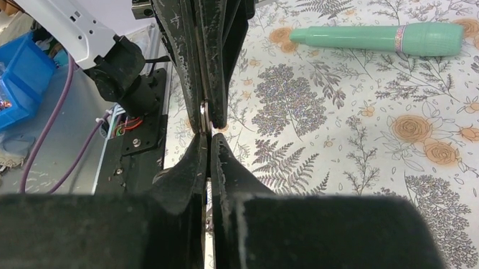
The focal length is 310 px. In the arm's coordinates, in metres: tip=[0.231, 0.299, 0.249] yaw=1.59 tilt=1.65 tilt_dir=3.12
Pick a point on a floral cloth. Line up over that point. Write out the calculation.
Floral cloth: at (357, 122)
Where the gripper would land: (209, 138)
Error right in the picture ≈ 0.100 m
Error up in the picture ≈ 0.166 m
Picture right, in the arm's axes = (cos(yaw), sin(yaw)) = (cos(1.59), sin(1.59)) = (-0.019, 1.000)
Picture up, in the arm's axes = (-sin(yaw), cos(yaw)) = (-1.000, -0.019)
Move = error right × picture right + error up × picture up = 0.100 × (-0.019, 1.000) + 0.166 × (-1.000, -0.019) = (-0.168, 0.097) m
New position = tip + move = (0.231, 0.299) + (-0.168, 0.097) = (0.063, 0.396) m
Length of the move = √((-0.168)² + 0.097²) = 0.194 m
Already lined up (within 0.02 m)? 0.194 ≥ 0.02, so no
